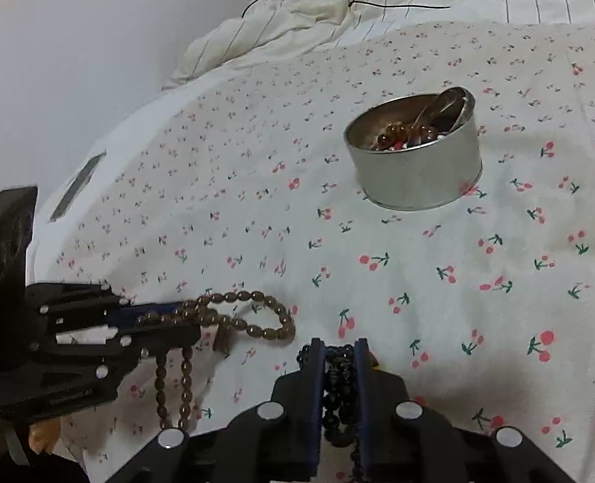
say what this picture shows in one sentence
Black robot grippers handling strings of beads over a cherry-print sheet, with a silver tin of beaded items nearby.
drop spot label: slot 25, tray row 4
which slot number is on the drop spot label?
Slot 25
What's the depth of the surface at column 368, row 162 in this frame?
I'd say 0.206 m.
Determine whether the cherry-print sheet at pixel column 573, row 287 is located at a distance greater than 0.2 m from the camera.
no
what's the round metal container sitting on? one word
Sheet
What's the range from the camera to the surface at column 450, row 325?
Somewhere near 0.141 m.
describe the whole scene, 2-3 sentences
A round silver tin holding beaded items sits on a white sheet printed with red cherries. A black gripper on the left has a string of brown beads hanging from it, and two dark jaws at the bottom are at a clump of black beads. Striped fabric is bunched up at the back, with a plain grey wall at upper left.
